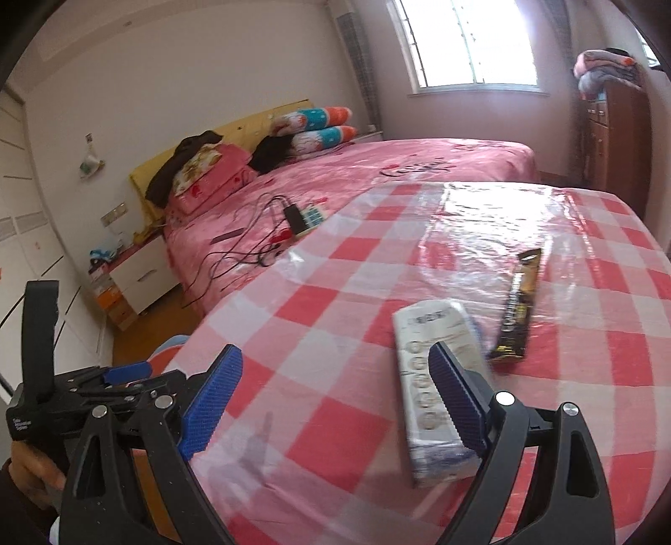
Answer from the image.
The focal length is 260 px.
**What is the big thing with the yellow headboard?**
It is a bed.

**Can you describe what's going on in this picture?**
Black gripper jaws with blue pads reach over a checked table holding a pale packet and a dark sachet, in a bedroom with a pink-covered bed and a bright window.

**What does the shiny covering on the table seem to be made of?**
It seems to be made of clear, glossy plastic.

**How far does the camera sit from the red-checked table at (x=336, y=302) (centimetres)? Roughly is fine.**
27 centimetres

